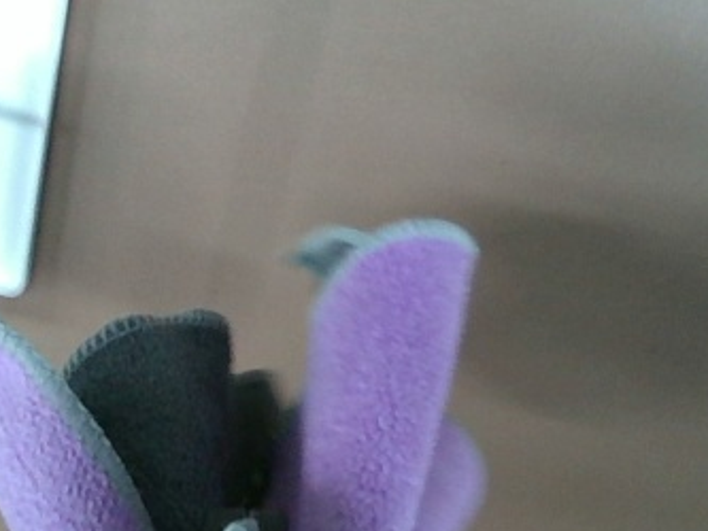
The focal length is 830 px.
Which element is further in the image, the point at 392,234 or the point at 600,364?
the point at 600,364

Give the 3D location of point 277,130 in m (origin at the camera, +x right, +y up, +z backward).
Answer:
(-0.043, 0.074, -0.453)

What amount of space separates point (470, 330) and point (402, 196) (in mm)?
91

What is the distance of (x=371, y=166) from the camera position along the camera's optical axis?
45.8 cm

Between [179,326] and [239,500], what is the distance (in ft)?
0.15

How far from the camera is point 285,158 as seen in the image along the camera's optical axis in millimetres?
458

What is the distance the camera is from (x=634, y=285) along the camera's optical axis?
477 millimetres

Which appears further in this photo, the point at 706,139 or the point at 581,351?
the point at 581,351

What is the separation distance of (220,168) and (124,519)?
0.32m

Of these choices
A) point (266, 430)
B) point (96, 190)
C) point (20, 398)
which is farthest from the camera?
point (96, 190)

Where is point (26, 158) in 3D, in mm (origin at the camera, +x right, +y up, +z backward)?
(-186, 61, -455)

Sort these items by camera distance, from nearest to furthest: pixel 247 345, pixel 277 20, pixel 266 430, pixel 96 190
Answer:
pixel 266 430 < pixel 277 20 < pixel 96 190 < pixel 247 345

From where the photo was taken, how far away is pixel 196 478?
0.19m

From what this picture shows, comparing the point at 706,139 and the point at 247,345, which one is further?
the point at 247,345

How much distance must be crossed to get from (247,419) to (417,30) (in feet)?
0.94

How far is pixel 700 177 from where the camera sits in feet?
1.49

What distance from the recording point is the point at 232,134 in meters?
0.45

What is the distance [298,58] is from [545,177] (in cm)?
14.8

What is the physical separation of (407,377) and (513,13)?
311mm

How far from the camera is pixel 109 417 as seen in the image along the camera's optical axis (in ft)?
0.64

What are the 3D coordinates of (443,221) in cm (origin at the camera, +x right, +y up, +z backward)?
(4.9, 2.4, -46.8)

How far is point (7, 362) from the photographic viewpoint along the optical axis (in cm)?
16.1

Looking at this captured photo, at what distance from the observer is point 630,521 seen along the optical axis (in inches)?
20.97
